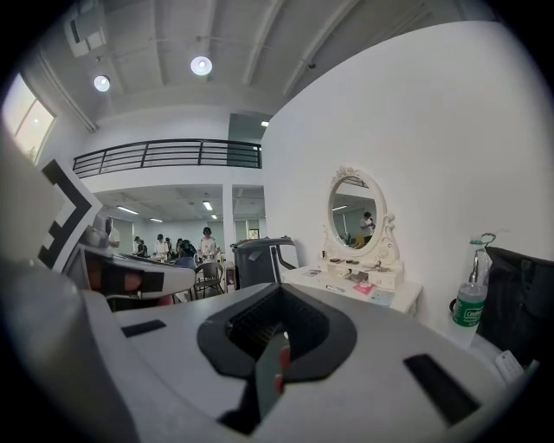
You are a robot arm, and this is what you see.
Camera-to-point at (170, 163) range? about 2.53 m
How far is the point at (247, 227) from where the picture was taken? about 6.03 m
quick q: the point at (226, 151) farther from cam than the point at (354, 288)? yep
The point at (217, 152) and the point at (273, 176): which is further from the camera? the point at (217, 152)
Please report the distance between the lens and the point at (298, 170). about 1.63 m
